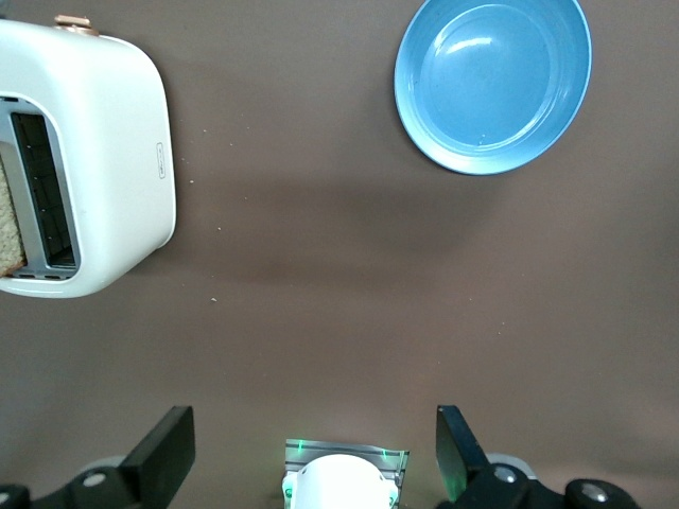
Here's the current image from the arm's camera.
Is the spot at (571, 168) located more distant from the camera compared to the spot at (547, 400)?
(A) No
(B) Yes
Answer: (A)
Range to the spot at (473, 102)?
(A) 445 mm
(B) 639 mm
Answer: (A)
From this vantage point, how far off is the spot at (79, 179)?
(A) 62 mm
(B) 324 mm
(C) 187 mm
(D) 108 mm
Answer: (B)
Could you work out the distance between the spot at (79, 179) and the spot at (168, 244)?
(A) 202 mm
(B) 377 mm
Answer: (A)
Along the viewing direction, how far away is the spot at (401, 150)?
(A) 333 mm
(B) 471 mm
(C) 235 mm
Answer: (B)
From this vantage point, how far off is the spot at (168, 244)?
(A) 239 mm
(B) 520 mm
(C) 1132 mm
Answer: (B)
